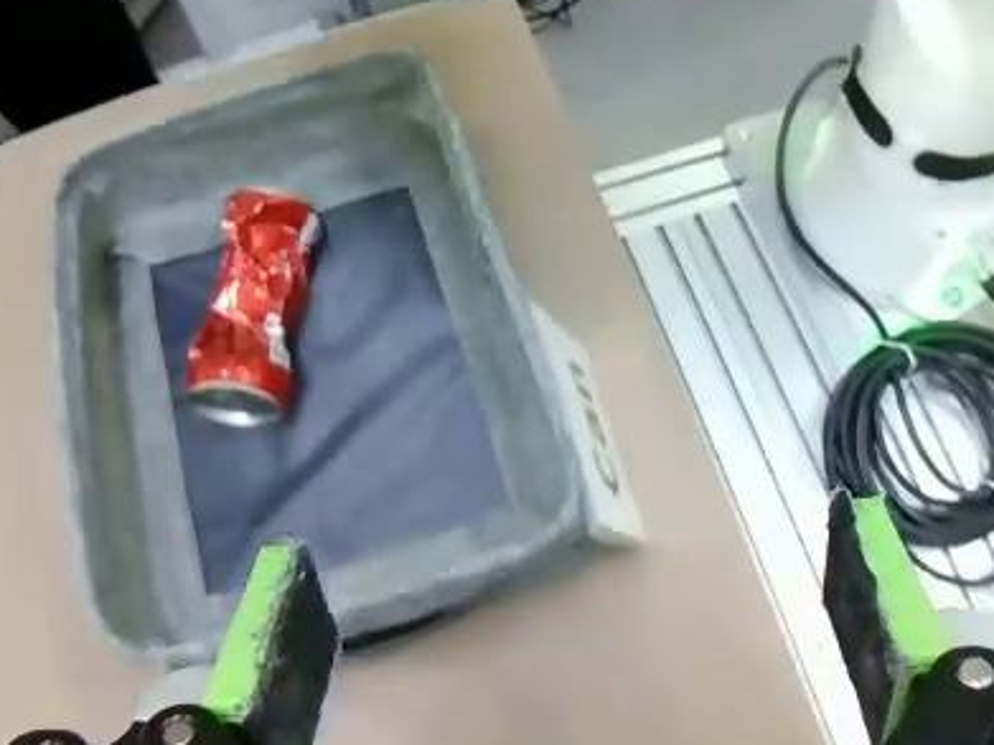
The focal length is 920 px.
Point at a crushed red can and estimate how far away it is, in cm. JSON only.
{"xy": [240, 364], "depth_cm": 43.4}
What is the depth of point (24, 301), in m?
0.521
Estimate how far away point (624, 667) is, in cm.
40.7
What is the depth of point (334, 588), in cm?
42.4
